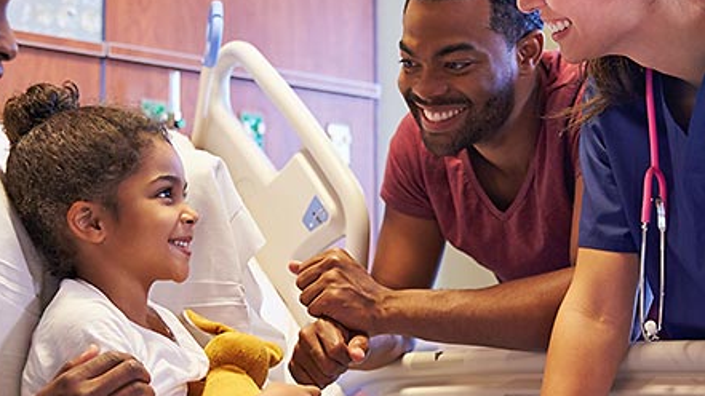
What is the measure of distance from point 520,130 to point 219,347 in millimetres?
779

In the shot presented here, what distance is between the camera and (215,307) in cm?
197

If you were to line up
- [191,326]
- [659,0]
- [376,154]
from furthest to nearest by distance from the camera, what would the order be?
[376,154], [191,326], [659,0]

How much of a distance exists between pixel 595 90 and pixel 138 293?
2.30 feet

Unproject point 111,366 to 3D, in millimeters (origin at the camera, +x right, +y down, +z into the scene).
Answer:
(-273, 191, 1404)

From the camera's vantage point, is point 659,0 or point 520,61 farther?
point 520,61

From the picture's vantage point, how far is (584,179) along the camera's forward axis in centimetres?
181

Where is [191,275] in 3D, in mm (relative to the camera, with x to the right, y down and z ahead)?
(-256, 123, 1966)

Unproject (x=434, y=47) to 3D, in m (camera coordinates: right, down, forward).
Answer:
(0.15, -0.27, 2.24)

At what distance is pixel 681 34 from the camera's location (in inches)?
63.2

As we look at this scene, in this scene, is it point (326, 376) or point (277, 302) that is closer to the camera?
point (326, 376)

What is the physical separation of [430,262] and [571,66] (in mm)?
460

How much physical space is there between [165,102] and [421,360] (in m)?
2.50

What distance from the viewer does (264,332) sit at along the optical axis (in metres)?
2.03

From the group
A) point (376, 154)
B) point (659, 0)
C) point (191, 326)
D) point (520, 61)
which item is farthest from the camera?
point (376, 154)

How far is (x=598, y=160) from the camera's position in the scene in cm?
179

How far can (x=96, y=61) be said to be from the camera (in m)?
4.20

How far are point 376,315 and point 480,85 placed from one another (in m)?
0.48

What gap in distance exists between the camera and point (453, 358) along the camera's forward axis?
79.0 inches

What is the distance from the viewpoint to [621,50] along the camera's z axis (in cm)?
163

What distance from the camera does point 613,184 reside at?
69.1 inches

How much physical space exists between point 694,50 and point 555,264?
66 cm

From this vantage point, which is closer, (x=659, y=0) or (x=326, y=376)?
(x=659, y=0)
